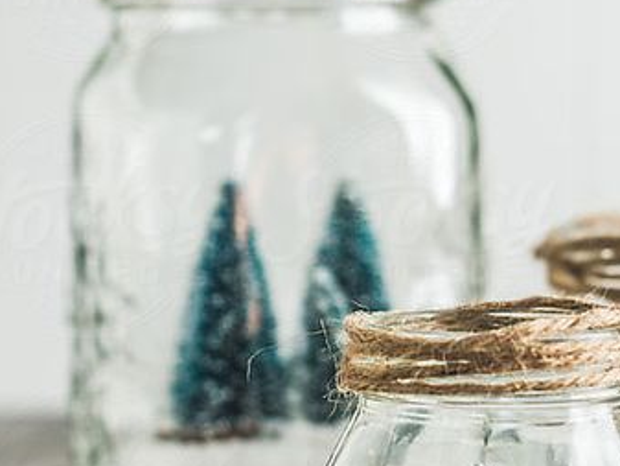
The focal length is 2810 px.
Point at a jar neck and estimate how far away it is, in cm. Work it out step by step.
Pixel: (273, 10)
Edges: (111, 10), (427, 10)
Size in the image = 427 - 111 = 316 px
Physical size ~ 8.0 cm
Depth = focal length * physical size / size in the image = 2810 * 8.0 / 316 = 71.1 cm
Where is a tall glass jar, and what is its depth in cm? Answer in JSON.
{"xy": [249, 240], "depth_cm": 69.5}
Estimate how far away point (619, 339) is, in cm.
58.1
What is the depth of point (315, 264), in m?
0.696
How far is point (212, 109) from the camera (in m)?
0.702
